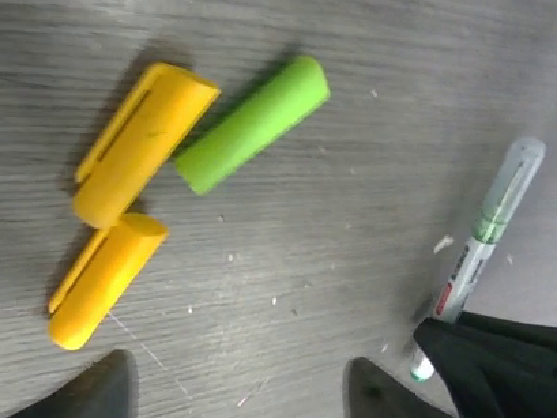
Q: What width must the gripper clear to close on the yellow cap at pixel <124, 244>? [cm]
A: 1.4 cm
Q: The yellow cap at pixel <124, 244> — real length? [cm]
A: 4.2 cm
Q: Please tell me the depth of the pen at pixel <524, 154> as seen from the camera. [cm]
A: 22.7 cm
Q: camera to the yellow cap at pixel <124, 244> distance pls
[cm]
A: 14.5 cm
